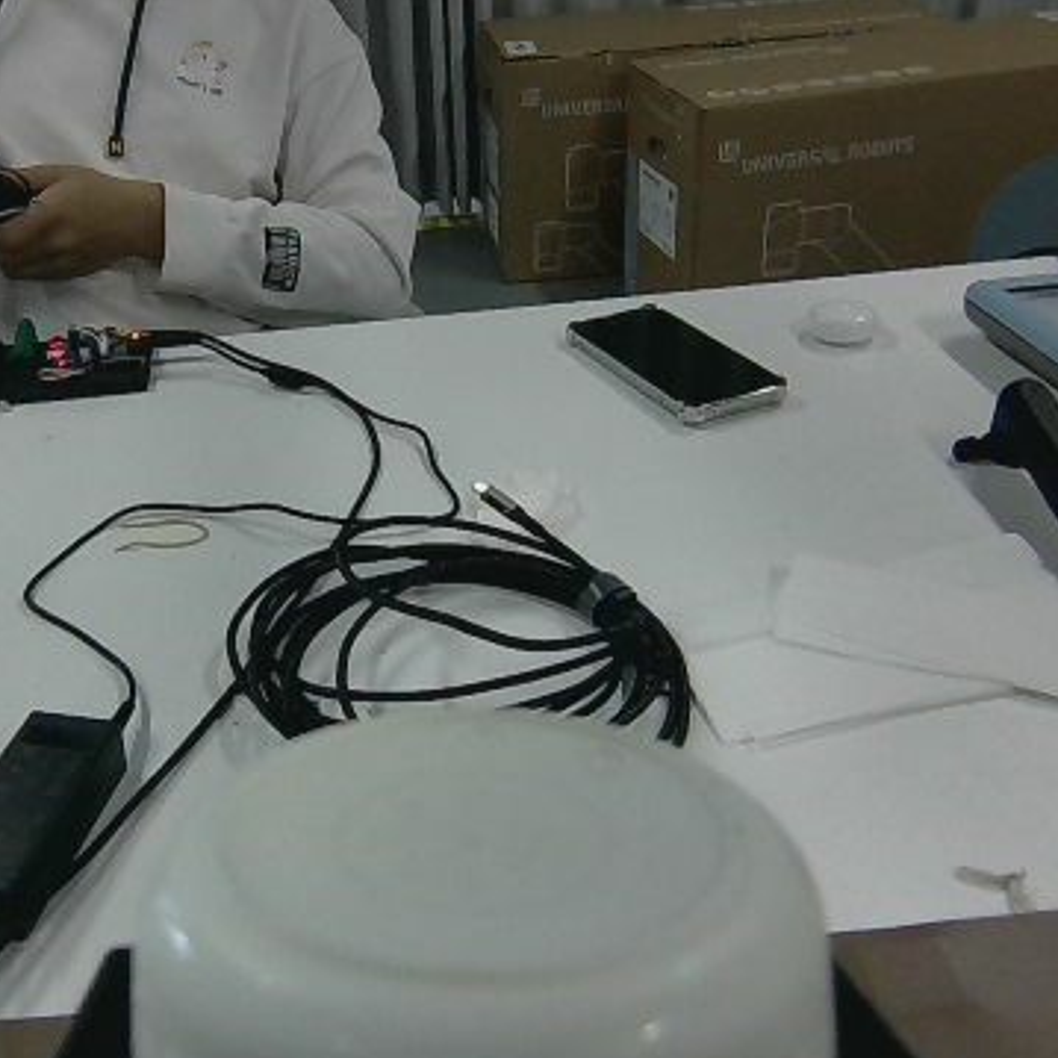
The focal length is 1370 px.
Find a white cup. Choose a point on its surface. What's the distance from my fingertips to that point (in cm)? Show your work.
Where the fingertips would meet: pixel (460, 1006), depth ≈ 16.0 cm
White cup: pixel (487, 968), depth ≈ 10.6 cm
Forward = object depth - fingertip depth = 10.6 - 16.0 = -5.4 cm
Right of the fingertips ≈ -0.2 cm
Down from the fingertips ≈ -2.2 cm
Total distance = √(forward² + right² + down²) = √((-5.4)² + (-0.2)² + (-2.2)²) = 5.8 cm
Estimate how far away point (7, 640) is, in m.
0.731
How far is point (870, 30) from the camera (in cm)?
271.1
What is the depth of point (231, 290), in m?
1.218
